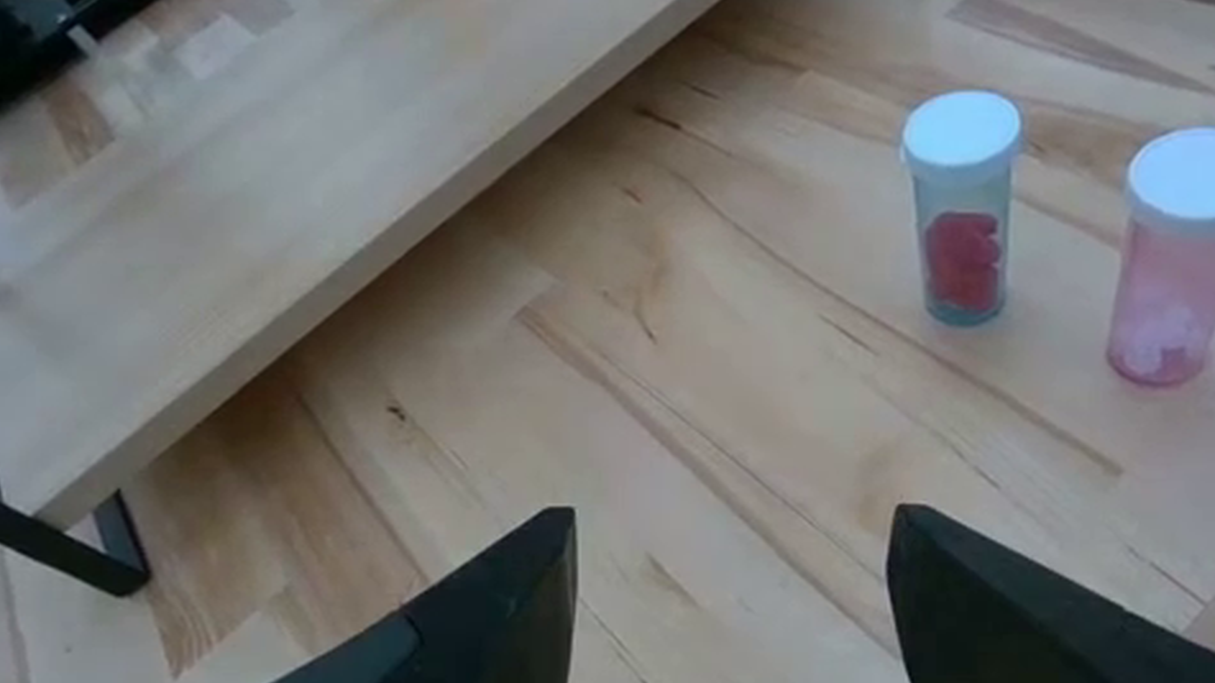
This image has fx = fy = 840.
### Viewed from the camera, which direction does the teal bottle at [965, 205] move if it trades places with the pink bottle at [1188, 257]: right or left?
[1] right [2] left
1

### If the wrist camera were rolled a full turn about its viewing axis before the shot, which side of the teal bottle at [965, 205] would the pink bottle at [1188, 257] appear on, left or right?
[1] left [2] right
2

